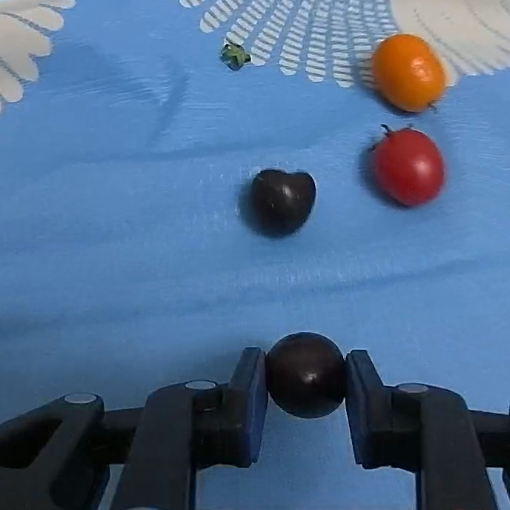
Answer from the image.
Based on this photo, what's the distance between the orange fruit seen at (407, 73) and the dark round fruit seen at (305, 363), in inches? 6.6 in.
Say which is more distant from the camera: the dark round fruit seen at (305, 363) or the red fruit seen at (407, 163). The red fruit.
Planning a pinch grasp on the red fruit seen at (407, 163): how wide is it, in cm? 3.3 cm.
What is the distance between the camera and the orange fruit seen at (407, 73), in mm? 254 mm.
